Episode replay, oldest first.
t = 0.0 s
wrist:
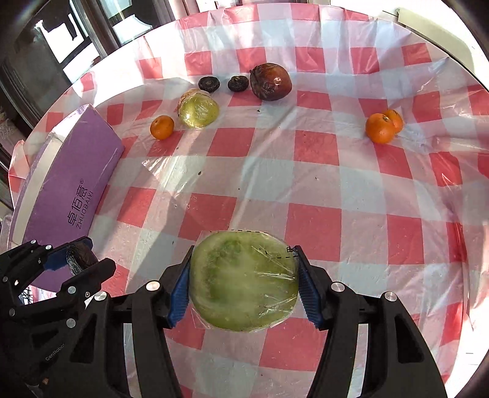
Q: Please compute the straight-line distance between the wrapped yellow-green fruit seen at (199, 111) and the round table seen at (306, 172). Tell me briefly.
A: roughly 0.175 m
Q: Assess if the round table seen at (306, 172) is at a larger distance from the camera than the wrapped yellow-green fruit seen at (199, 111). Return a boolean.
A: False
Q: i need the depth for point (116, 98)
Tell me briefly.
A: Depth: 0.336 m.
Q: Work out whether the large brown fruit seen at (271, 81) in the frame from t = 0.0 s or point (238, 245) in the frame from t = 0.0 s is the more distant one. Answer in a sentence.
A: The large brown fruit seen at (271, 81) in the frame from t = 0.0 s, it's more distant.
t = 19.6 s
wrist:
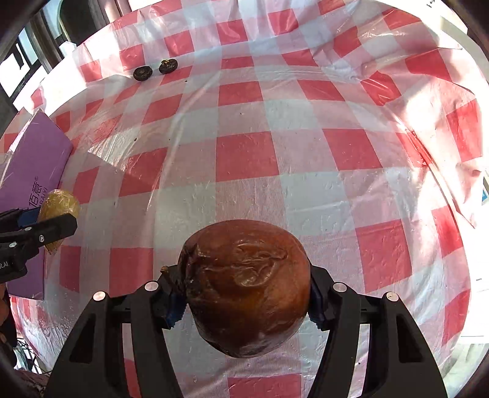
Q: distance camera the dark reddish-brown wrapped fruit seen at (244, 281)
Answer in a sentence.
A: I'd estimate 0.060 m.
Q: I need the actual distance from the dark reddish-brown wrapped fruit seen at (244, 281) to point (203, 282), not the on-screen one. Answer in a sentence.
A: It comes to 0.015 m.
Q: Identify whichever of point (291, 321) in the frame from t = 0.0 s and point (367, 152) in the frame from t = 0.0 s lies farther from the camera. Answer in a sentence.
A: The more distant is point (367, 152) in the frame from t = 0.0 s.
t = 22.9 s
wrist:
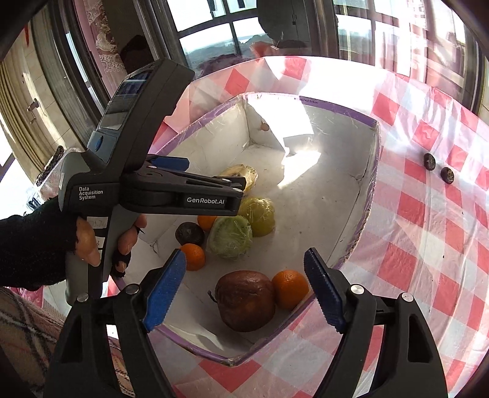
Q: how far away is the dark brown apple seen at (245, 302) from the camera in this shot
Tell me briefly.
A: 0.155 m or so.
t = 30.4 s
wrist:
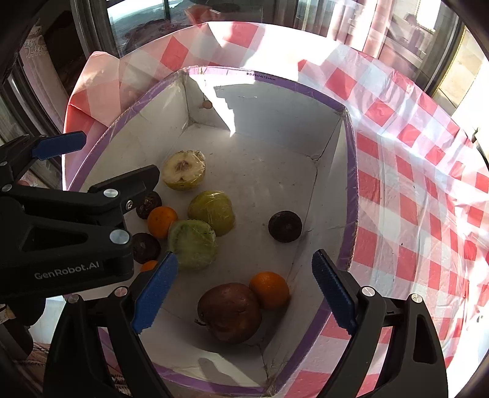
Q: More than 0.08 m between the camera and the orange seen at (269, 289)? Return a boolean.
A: True
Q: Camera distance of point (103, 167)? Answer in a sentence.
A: I'd estimate 0.172 m.
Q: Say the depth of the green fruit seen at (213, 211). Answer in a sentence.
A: It's roughly 0.220 m from the lens.
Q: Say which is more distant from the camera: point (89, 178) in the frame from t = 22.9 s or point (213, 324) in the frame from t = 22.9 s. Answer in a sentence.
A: Point (213, 324) in the frame from t = 22.9 s is more distant.
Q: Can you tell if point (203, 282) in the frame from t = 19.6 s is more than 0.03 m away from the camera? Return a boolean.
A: True
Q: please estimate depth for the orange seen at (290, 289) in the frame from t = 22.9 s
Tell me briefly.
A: Estimated at 0.172 m.
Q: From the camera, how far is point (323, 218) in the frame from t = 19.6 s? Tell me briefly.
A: 0.142 m.
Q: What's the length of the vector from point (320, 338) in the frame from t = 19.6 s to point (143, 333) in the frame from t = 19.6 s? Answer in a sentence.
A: The distance is about 0.122 m.
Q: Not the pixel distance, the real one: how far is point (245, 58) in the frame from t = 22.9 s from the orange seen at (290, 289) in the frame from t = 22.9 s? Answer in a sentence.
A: They're about 2.313 m apart.
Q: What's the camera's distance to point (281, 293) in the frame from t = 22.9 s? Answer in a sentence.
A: It's 0.174 m away.
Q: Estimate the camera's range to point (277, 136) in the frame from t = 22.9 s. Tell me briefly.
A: Looks like 0.340 m.
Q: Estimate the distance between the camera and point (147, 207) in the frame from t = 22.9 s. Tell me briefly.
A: 0.097 m or so.
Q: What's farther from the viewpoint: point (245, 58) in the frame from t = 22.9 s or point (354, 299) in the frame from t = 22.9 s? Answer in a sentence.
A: The more distant is point (245, 58) in the frame from t = 22.9 s.
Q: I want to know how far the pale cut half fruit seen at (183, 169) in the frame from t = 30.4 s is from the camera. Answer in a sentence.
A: That's 0.238 m.
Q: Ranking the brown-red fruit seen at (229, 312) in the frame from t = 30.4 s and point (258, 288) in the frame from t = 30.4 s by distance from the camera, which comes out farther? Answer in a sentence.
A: It would be point (258, 288) in the frame from t = 30.4 s.
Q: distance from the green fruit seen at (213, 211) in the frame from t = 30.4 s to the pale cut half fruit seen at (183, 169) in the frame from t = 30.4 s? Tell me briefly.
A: Around 0.071 m, point to point.
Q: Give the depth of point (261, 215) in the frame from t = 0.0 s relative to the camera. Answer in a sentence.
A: It's about 0.191 m away.
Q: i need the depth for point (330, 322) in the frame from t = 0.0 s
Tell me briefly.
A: Close to 0.060 m.
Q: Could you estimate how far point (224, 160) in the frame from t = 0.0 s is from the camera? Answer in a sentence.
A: The depth is 0.232 m.
